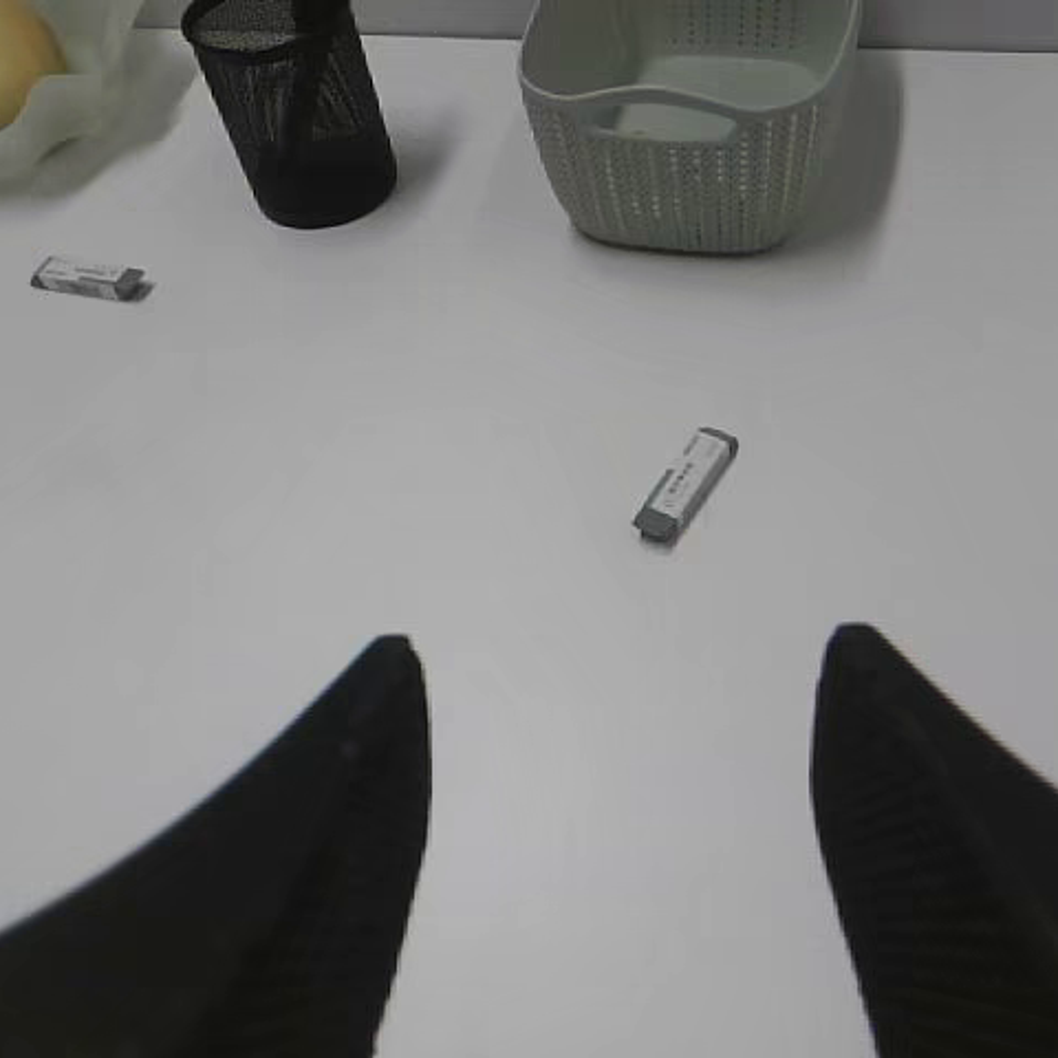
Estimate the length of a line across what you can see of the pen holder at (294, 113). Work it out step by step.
True size ~ 7.5 cm
Edge pixels: (225, 125), (373, 82)
Size in pixels = sqrt((373 - 225)**2 + (125 - 82)**2) = 154 px
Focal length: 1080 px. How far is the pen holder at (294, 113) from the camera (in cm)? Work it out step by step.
Depth = focal length * true size / size in pixels = 1080 * 7.5 / 154 = 52.6 cm
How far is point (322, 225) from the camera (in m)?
0.569
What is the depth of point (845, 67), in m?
0.480
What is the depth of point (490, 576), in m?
0.422
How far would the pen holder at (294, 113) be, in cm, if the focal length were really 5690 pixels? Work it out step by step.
Depth = focal length * true size / size in pixels = 5690 * 7.5 / 154 = 277.1 cm
